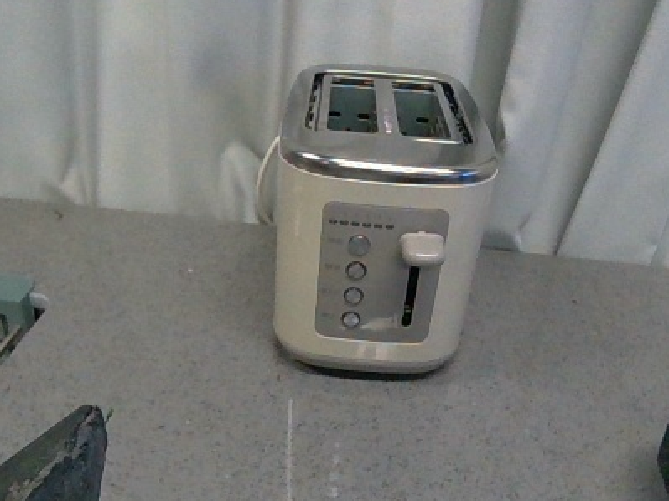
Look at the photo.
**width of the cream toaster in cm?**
14.3 centimeters, roughly.

